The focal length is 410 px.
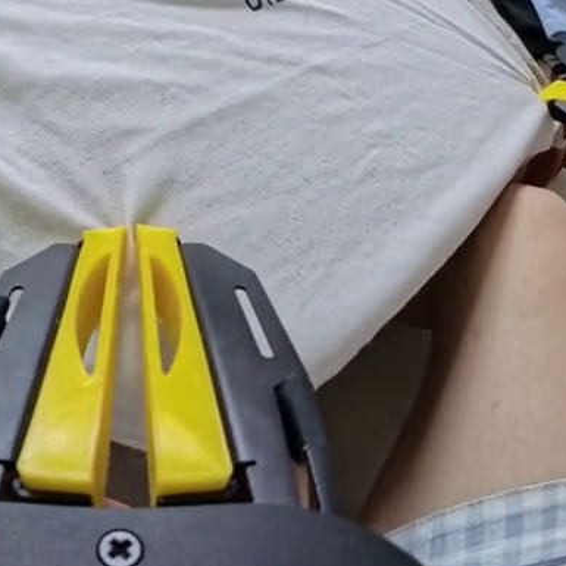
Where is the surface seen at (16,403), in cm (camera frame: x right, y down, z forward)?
(-4.6, 2.4, 6.3)

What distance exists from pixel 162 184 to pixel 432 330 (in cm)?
27.0

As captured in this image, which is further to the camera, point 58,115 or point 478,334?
point 478,334

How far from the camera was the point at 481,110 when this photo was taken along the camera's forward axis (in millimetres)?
358

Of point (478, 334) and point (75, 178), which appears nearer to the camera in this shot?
point (75, 178)

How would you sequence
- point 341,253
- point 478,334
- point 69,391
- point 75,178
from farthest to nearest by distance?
1. point 478,334
2. point 341,253
3. point 75,178
4. point 69,391

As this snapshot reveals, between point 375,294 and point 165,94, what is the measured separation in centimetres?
18.2

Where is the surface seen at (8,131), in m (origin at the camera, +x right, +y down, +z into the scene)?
(-0.160, -0.090, 0.196)

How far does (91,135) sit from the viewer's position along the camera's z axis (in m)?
0.215

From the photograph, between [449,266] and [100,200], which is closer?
[100,200]

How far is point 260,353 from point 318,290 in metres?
0.150

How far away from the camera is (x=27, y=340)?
7.3cm

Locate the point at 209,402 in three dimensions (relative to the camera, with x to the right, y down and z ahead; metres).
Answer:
(-0.013, 0.023, 0.078)

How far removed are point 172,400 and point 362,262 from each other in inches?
7.64

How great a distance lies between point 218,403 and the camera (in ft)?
0.259

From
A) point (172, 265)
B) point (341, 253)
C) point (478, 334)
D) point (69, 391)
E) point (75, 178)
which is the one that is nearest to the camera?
point (69, 391)

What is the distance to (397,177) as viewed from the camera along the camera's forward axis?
11.36 inches

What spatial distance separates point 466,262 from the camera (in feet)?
1.128

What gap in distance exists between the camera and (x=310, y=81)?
29.5 centimetres

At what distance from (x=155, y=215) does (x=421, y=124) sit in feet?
0.751

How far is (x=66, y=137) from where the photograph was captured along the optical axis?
209 mm

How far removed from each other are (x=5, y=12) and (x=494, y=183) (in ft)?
1.364

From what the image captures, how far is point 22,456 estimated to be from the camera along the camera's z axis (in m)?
0.058
